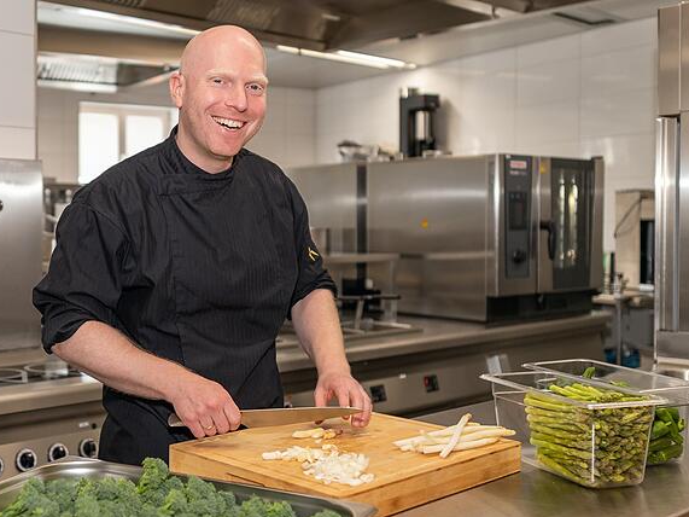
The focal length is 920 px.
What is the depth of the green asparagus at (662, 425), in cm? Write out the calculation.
Endpoints: (591, 364), (664, 463)
Real span ≈ 20.3 cm
Span in the image = √((664 − 591)² + (463 − 364)²) = 123 px
Depth = focal length × real span / span in the image = 920 × 20.3 / 123 = 151.8 cm
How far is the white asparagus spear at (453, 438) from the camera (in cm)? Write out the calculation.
Endpoints: (468, 413), (444, 458)
Real span ≈ 8.0 cm
Span in the image = √((468 − 444)² + (458 − 413)²) = 51 px
Depth = focal length × real span / span in the image = 920 × 8.0 / 51 = 144.3 cm
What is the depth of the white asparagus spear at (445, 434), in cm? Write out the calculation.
Endpoints: (395, 445), (502, 427)
Real span ≈ 17.8 cm
Span in the image = √((502 − 395)² + (445 − 427)²) = 109 px
Depth = focal length × real span / span in the image = 920 × 17.8 / 109 = 150.2 cm
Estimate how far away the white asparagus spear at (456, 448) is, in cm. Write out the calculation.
Endpoints: (418, 451), (499, 440)
Real span ≈ 12.9 cm
Span in the image = √((499 − 418)² + (451 − 440)²) = 82 px
Depth = focal length × real span / span in the image = 920 × 12.9 / 82 = 144.7 cm
